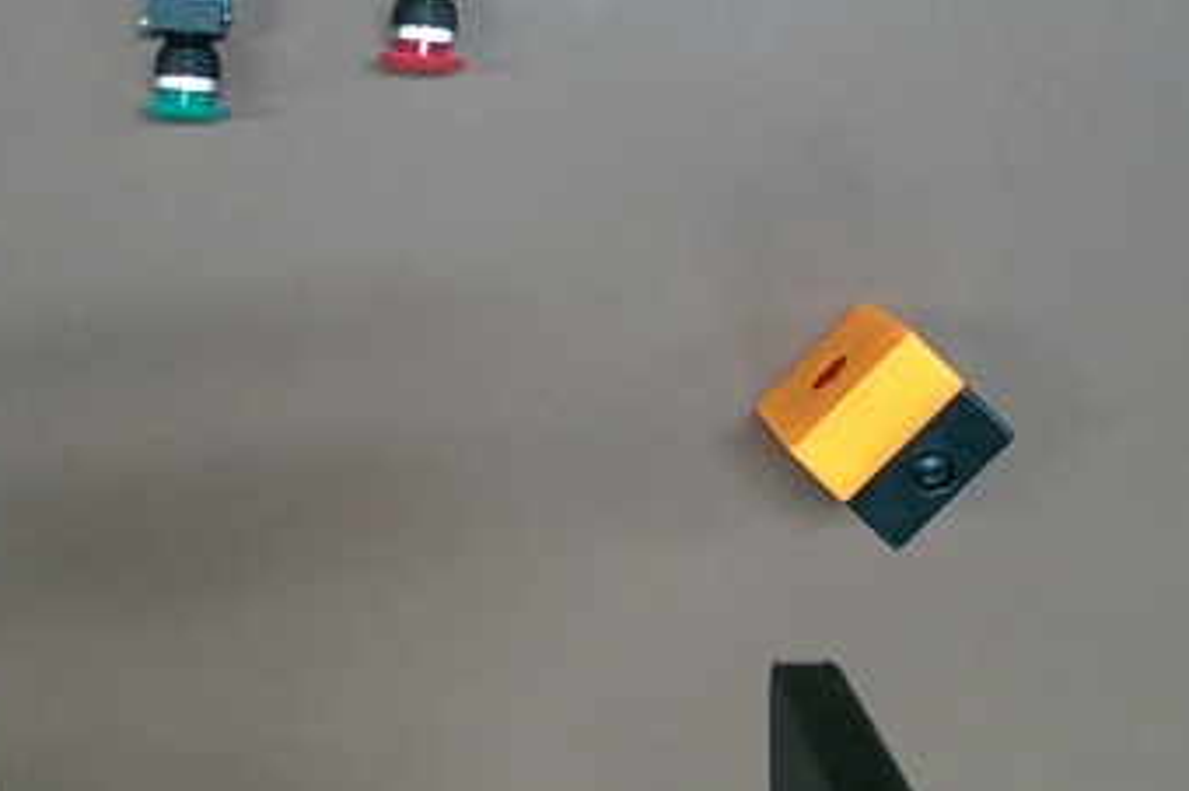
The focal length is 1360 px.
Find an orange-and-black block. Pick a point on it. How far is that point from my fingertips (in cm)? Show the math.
Where the fingertips would meet: pixel (373, 691), depth ≈ 16.4 cm
Orange-and-black block: pixel (879, 418), depth ≈ 56.0 cm
Ahead = object depth − fingertip depth = 56.0 − 16.4 = 39.6 cm
Right of the fingertips ≈ 18.3 cm
Down from the fingertips ≈ 3.2 cm
Distance = √(ahead² + right² + down²) = √(39.6² + 18.3² + 3.2²) = 43.7 cm
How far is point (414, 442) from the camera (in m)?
0.64
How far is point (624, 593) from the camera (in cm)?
64.8
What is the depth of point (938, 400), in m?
0.56
